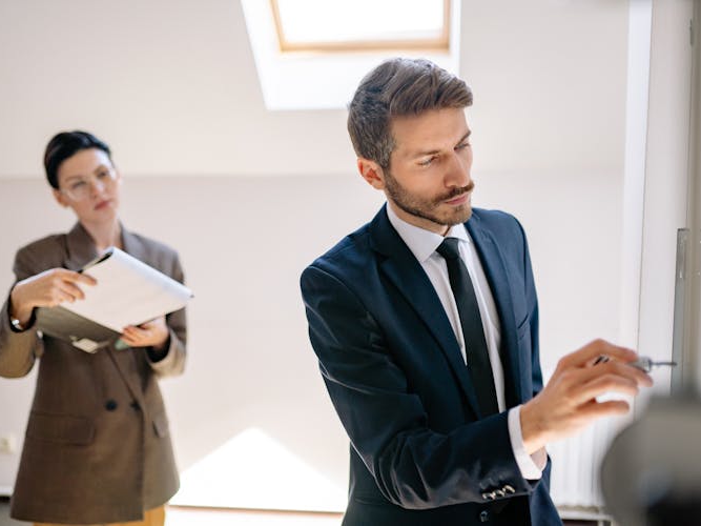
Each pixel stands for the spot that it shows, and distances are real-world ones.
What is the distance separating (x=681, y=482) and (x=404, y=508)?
958 mm

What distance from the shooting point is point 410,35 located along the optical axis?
10.3 feet

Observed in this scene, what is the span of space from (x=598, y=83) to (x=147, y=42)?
1.57 m

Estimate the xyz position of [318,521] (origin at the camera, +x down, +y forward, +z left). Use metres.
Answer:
(1.08, 3.53, 0.13)

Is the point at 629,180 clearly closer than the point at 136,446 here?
Yes

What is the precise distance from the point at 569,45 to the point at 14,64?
1.98 metres

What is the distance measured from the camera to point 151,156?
3382 millimetres

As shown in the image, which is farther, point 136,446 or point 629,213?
point 136,446

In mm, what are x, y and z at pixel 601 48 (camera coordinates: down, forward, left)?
(-710, 2804, -833)

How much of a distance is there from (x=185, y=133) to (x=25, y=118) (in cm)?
64

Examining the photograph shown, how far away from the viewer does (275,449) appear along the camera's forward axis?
3.56m

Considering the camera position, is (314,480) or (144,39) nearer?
(144,39)

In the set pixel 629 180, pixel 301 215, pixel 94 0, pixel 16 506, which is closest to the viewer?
pixel 629 180

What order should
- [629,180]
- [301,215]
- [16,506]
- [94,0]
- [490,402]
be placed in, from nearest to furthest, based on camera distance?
[490,402], [629,180], [16,506], [94,0], [301,215]

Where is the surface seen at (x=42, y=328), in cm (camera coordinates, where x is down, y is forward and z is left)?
(17, 218, 80)

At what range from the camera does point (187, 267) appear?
352 cm

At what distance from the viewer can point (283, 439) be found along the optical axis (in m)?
3.53

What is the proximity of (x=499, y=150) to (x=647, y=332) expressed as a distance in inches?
69.1

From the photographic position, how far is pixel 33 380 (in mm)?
3612

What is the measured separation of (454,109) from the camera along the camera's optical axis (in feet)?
3.83

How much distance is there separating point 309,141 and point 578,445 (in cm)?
158

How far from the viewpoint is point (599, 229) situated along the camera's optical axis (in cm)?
326

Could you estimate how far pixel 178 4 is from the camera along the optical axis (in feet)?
9.17
